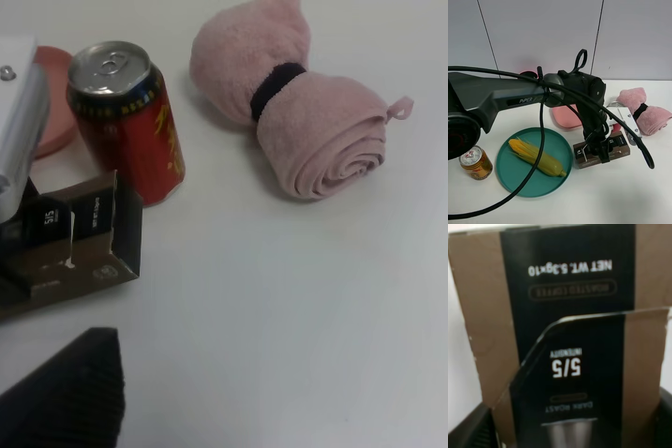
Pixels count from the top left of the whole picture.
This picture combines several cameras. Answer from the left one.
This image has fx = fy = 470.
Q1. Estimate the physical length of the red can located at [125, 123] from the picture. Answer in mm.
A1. Judging from the image, the red can located at [125, 123] is about 146 mm long.

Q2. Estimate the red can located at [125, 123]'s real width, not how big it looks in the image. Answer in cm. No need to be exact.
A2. The red can located at [125, 123] measures 8 cm across.

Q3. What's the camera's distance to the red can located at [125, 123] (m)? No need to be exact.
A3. From where the picture was taken, the red can located at [125, 123] is about 0.38 m away.

